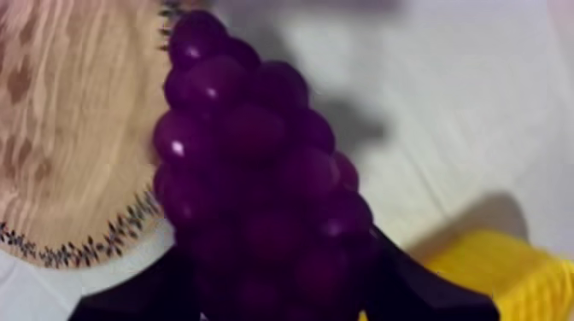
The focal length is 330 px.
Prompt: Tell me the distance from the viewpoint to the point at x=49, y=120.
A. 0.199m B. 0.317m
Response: A.

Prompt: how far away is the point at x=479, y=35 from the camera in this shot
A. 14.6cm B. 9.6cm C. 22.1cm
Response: C.

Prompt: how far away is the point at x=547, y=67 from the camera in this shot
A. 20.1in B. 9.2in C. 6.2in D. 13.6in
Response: B.

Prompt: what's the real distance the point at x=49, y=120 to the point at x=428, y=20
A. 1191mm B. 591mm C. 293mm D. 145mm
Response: C.

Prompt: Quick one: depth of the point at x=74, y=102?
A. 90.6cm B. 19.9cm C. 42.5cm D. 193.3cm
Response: B.

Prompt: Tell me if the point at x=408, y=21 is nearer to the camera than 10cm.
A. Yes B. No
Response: B.

